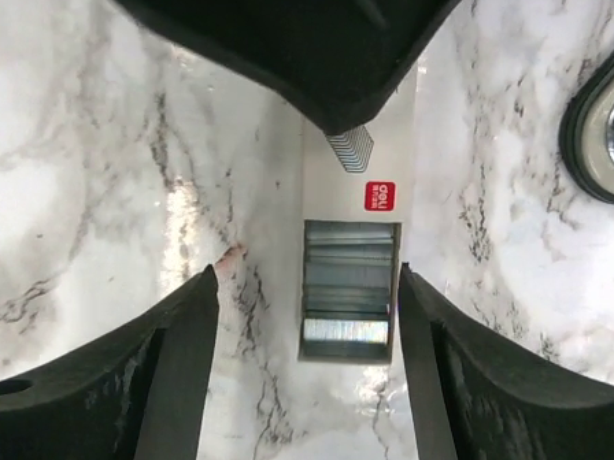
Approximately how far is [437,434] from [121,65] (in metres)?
0.134

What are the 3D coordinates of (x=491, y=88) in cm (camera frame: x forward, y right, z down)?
(15.8, 5.5, -4.3)

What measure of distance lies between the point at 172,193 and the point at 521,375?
0.124 m

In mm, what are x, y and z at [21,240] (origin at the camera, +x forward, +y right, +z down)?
(178, -93, 3)

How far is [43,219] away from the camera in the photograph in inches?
6.91

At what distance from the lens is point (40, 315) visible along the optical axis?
0.605ft

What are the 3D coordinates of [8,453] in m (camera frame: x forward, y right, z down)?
(0.055, -0.030, 0.022)

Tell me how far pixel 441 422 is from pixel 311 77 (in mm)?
67

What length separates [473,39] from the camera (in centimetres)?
15.5

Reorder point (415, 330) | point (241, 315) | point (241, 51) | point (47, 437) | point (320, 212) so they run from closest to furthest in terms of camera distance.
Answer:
point (47, 437) → point (241, 51) → point (415, 330) → point (320, 212) → point (241, 315)

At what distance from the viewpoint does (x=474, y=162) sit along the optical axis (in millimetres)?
164

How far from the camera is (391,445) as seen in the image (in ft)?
0.629

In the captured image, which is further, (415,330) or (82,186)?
(82,186)

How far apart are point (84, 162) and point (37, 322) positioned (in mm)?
58

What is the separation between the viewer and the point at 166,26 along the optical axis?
0.230 ft

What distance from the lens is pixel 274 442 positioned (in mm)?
193

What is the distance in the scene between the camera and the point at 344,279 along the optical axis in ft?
0.529

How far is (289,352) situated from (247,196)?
2.18 inches

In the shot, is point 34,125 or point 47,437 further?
point 34,125

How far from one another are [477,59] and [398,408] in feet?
0.390

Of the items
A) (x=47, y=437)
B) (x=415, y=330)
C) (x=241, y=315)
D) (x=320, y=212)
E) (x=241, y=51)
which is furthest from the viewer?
(x=241, y=315)

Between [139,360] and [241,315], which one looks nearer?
[139,360]

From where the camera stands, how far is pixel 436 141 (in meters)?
0.163
